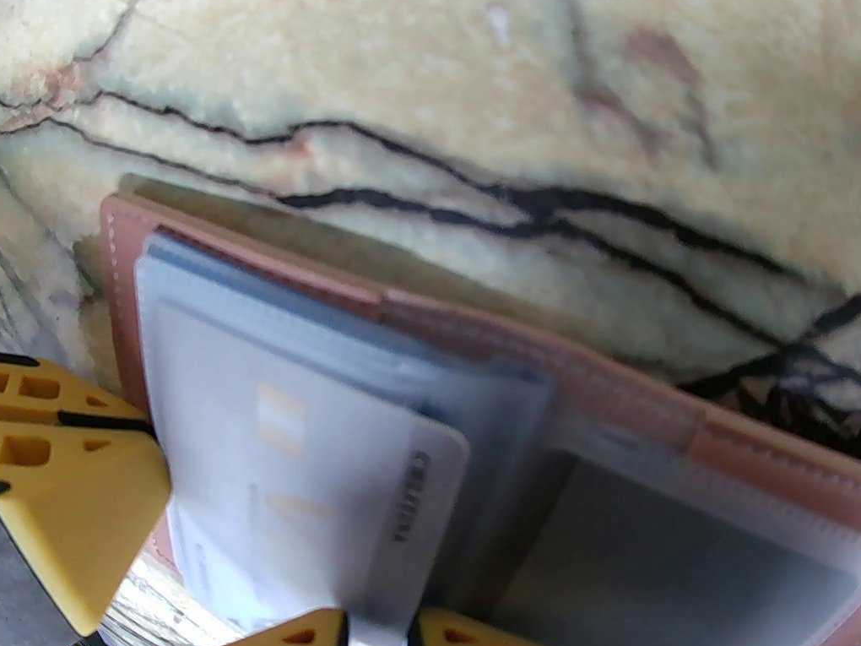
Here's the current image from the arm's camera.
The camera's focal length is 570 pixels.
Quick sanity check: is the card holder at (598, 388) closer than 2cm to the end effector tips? no
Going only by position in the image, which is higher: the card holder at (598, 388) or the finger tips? the card holder at (598, 388)
